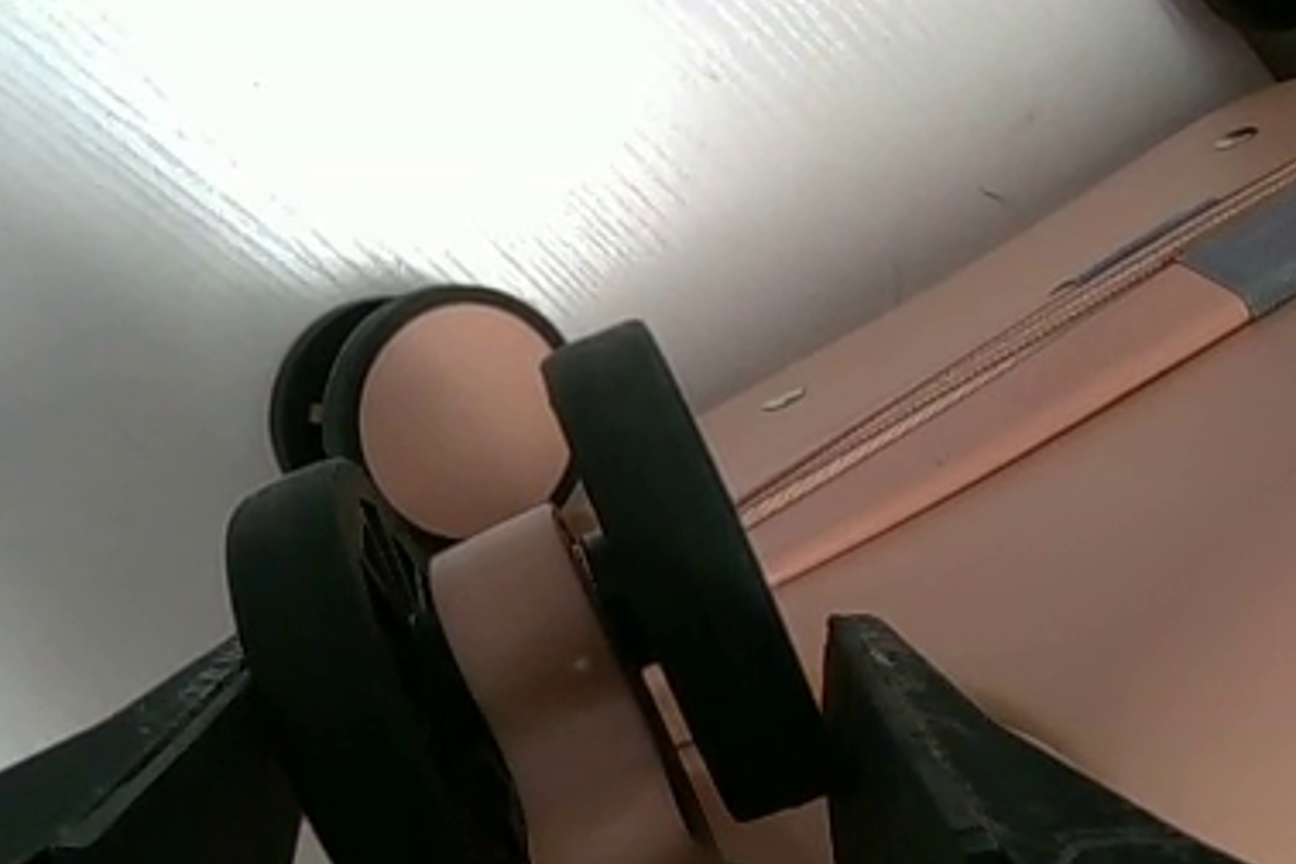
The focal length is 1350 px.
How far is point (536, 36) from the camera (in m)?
0.296
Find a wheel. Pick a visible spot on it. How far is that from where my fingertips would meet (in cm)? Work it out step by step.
Where the fingertips would meet: pixel (563, 644), depth: about 14.9 cm
Wheel: pixel (687, 570), depth: about 12.0 cm
Ahead = object depth - fingertip depth = 12.0 - 14.9 = -2.9 cm
Right of the fingertips: about 1.2 cm
Down from the fingertips: about -1.0 cm
Total distance = sqrt(ahead^2 + right^2 + down^2) = sqrt((-2.9)^2 + 1.2^2 + (-1.0)^2) = 3.3 cm
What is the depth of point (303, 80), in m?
0.284
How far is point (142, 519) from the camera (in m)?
0.294
